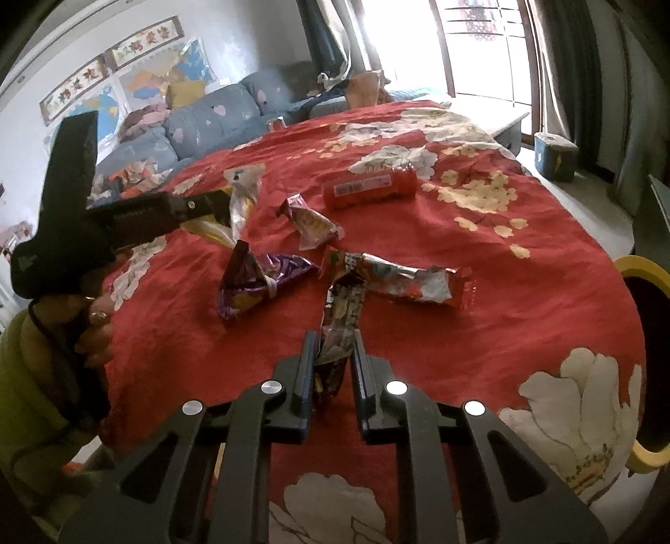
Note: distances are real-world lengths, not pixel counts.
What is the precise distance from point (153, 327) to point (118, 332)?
0.260 ft

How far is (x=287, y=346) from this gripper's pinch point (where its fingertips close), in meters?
0.038

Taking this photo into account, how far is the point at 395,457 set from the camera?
3.62 inches

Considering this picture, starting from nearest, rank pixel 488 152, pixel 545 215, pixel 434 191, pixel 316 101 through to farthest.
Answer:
pixel 545 215, pixel 434 191, pixel 488 152, pixel 316 101

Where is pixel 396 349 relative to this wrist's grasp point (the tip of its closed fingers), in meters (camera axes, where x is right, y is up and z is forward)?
(0.033, -0.004, 0.004)

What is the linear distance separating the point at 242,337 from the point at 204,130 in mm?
2512

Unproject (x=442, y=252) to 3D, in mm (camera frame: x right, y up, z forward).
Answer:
(78, 16, 172)

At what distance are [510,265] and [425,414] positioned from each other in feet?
0.432

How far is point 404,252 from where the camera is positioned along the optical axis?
183mm

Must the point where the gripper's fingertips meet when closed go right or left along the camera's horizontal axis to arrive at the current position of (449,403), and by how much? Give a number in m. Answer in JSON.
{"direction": "right", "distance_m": 0.054}

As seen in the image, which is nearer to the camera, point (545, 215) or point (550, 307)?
point (550, 307)

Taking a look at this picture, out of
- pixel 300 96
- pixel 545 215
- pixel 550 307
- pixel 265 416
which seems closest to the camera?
pixel 265 416

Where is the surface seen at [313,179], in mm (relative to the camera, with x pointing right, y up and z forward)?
(-25, 120, 310)

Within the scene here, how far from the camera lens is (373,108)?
57.3 cm

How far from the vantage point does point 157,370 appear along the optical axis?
162mm

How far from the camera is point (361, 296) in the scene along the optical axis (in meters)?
0.112

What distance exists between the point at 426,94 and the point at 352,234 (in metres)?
1.882

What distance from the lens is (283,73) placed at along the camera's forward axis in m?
2.177

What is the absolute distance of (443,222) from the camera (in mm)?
190

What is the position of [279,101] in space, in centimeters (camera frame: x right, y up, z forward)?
(-57.1, 183.4, 223.9)

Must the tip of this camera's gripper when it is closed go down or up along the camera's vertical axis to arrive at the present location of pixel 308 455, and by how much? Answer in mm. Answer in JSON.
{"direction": "down", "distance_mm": 51}

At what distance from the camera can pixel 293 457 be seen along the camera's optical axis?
102 mm

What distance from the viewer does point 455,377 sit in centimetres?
11.0

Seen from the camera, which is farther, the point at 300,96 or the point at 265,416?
the point at 300,96

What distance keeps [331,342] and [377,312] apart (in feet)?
0.182

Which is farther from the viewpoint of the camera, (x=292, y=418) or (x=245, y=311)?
(x=245, y=311)

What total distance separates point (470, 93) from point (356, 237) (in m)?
2.408
